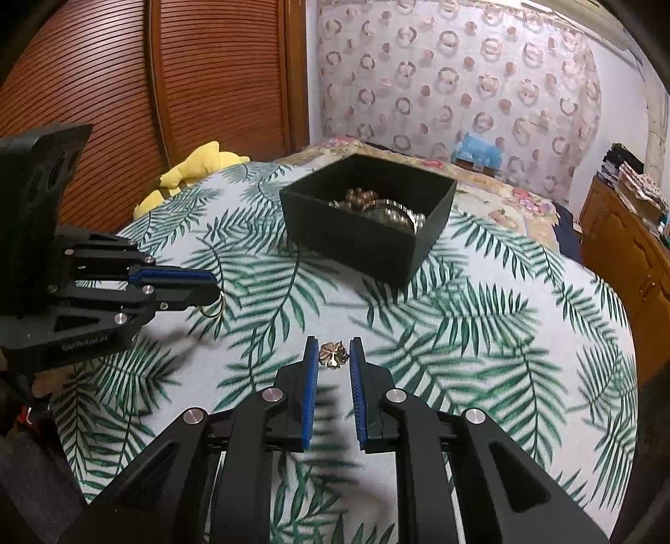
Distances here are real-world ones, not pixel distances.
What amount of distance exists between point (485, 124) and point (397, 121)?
721mm

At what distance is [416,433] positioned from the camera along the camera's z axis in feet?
0.202

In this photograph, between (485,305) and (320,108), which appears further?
(320,108)

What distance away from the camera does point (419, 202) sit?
0.266 m

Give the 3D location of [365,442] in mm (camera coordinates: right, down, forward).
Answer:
(10, 48, 66)

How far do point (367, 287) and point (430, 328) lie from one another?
0.061 metres

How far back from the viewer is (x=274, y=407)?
74 millimetres

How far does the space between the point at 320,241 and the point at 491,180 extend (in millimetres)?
1292

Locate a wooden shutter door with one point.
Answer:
[126, 75]

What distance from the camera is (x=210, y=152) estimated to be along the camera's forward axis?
2.064ft

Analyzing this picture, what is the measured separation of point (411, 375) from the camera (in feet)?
0.501

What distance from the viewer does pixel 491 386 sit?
13.9 centimetres

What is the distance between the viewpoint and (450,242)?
0.247 meters

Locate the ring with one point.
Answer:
(215,309)

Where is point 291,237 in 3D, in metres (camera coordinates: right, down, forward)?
(-0.041, -0.045, 0.249)

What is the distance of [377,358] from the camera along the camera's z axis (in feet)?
0.536

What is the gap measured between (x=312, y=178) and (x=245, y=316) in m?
0.148

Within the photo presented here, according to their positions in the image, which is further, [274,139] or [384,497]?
[274,139]
